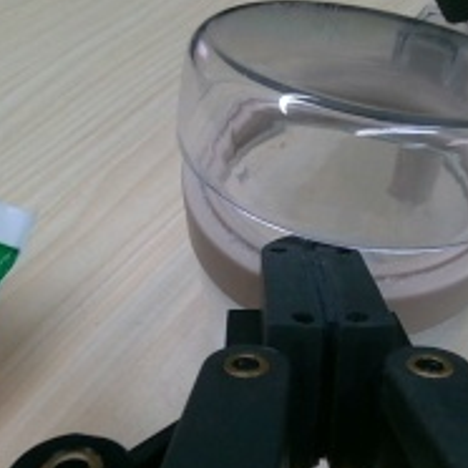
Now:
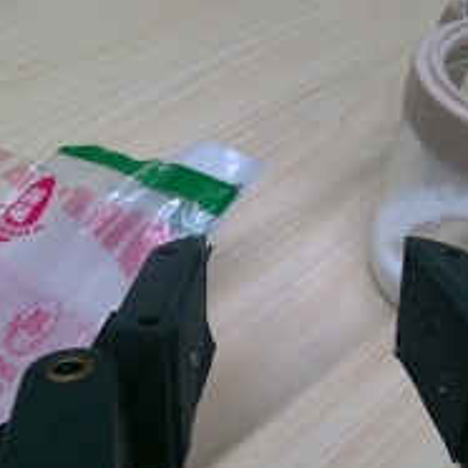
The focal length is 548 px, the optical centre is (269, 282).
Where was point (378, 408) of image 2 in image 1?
hidden
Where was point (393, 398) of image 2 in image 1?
hidden
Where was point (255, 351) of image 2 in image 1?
[105, 404]
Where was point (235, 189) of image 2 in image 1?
[15, 254]
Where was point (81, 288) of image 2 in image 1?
out of view
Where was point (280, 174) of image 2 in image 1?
[125, 195]
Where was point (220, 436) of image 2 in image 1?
out of view
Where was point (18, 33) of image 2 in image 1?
out of view
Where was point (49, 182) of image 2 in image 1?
out of view
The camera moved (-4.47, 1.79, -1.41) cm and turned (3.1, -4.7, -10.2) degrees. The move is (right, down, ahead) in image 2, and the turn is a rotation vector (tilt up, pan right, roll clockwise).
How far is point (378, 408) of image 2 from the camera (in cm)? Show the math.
In image 1: hidden, so can't triangulate
Estimated depth ≈ 19.6 cm
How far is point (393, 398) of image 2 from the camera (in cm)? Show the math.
In image 1: hidden, so can't triangulate
Estimated depth ≈ 19.9 cm
